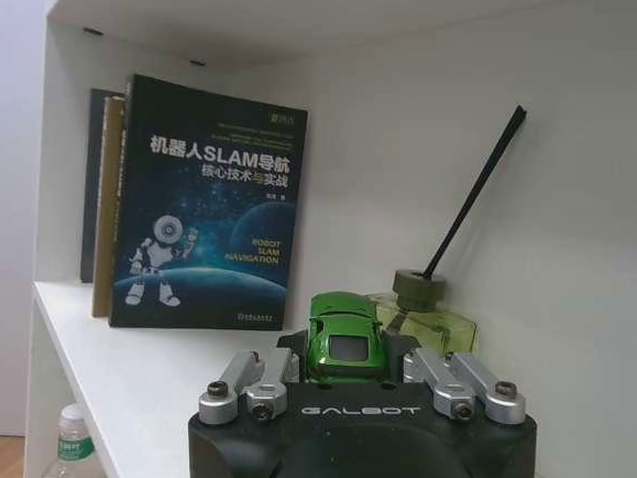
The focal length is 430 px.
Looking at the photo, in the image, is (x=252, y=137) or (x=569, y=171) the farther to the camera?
(x=252, y=137)

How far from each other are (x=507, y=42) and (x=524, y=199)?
92 mm

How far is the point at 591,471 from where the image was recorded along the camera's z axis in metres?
0.203

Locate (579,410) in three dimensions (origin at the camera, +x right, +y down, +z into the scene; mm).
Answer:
(129, 85, 208)

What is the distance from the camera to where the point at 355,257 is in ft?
1.136

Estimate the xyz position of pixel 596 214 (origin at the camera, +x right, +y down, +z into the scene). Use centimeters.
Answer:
(13.3, -1.2, 20.3)

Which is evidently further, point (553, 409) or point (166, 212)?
point (166, 212)

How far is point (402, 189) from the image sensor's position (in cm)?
30.7

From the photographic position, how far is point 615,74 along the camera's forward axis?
0.198m

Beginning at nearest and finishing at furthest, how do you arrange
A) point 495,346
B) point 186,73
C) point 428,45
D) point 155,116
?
point 495,346
point 428,45
point 155,116
point 186,73

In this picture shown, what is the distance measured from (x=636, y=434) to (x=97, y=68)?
539 millimetres

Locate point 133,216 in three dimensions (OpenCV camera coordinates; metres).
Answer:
(-0.153, -0.019, 0.357)

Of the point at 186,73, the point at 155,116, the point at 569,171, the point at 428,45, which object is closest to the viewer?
the point at 569,171

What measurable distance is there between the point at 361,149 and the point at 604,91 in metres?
0.175

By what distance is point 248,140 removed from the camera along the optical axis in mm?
382

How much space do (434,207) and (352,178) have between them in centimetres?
8.9

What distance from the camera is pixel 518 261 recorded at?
23.6 cm

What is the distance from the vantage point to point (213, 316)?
1.267 ft

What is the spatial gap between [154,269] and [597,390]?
32.2 cm

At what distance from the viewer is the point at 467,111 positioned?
264mm

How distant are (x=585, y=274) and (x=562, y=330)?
0.103 feet

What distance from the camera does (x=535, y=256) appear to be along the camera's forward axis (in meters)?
0.228

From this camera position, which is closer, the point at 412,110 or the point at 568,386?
the point at 568,386
